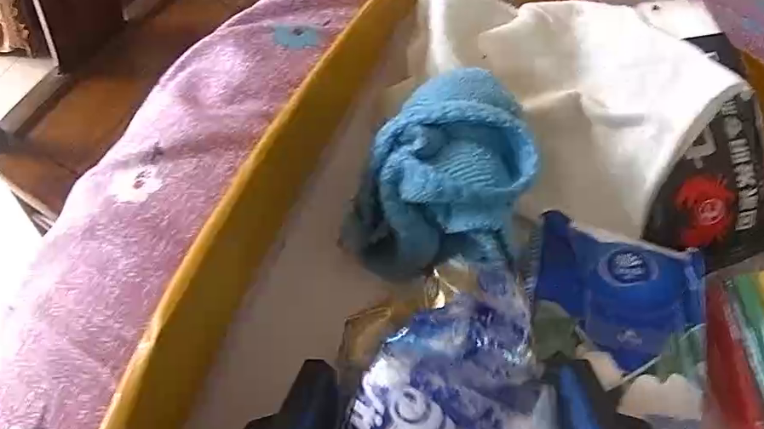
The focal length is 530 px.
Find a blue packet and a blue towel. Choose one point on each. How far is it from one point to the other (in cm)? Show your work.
Blue packet: at (622, 285), depth ≈ 14.1 cm
Blue towel: at (451, 166), depth ≈ 13.1 cm
Offset across the image ≈ 5.7 cm
Depth offset = 14.1 − 13.1 = 1.0 cm
Distance = √(offset across the image² + depth offset²) = √(5.7² + 1.0²) = 5.8 cm
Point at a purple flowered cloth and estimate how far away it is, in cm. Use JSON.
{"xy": [111, 208], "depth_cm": 13.9}
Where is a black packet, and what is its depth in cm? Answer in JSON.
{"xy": [715, 174], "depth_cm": 16.6}
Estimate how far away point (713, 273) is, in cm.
16.9
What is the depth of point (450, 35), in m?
0.162
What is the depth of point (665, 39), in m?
0.163
